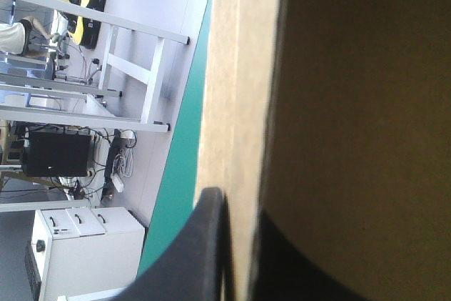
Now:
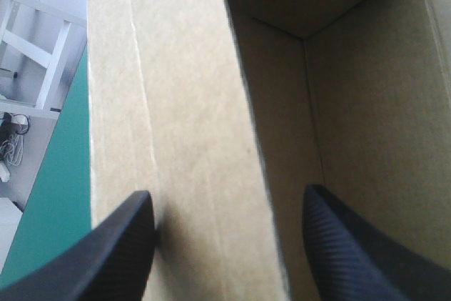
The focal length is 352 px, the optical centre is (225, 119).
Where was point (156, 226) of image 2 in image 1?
on the gripper
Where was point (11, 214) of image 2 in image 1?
[128, 221]
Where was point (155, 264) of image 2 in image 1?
on the gripper
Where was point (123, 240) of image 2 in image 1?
on the gripper
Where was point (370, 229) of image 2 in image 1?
on the gripper
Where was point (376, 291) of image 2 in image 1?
on the gripper
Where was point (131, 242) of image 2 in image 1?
on the gripper
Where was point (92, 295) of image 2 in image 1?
on the gripper
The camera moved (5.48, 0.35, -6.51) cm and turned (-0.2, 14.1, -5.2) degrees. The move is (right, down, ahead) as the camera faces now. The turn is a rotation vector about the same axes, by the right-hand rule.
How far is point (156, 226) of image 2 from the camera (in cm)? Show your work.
Same point in image 1: it moves with the camera, so can't triangulate
Depth by eye ≈ 12.2 cm
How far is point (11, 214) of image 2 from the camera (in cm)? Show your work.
Same point in image 1: (128, 221)
Lens distortion: small
Corrected for the turn = (128, 221) rotated by (0.2, -14.1, 5.2) degrees = (16, 216)
Shift in x = 16 - 11 = 5 px, too small to triangulate
Depth by eye ≈ 189.9 cm
